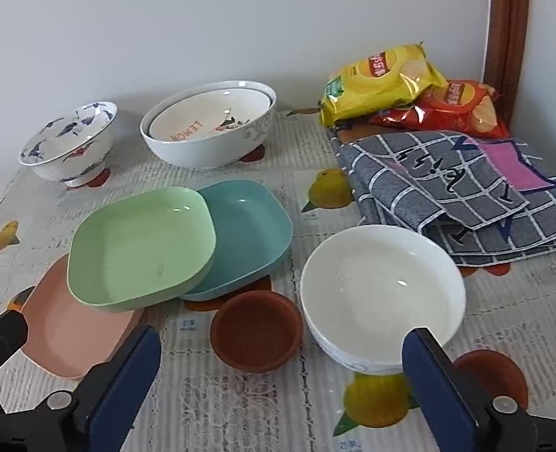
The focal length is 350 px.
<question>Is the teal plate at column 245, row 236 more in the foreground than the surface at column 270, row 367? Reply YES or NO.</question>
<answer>NO</answer>
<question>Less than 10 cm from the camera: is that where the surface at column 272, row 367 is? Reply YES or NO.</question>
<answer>NO</answer>
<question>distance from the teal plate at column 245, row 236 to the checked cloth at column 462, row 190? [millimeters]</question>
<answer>About 242 mm apart.</answer>
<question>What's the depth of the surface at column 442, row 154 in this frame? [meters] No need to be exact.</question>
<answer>Approximately 0.37 m.</answer>
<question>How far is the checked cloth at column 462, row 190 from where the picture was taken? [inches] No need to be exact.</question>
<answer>Roughly 14 in from the viewpoint.</answer>
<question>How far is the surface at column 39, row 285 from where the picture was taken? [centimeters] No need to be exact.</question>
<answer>The surface at column 39, row 285 sits about 31 cm away.</answer>
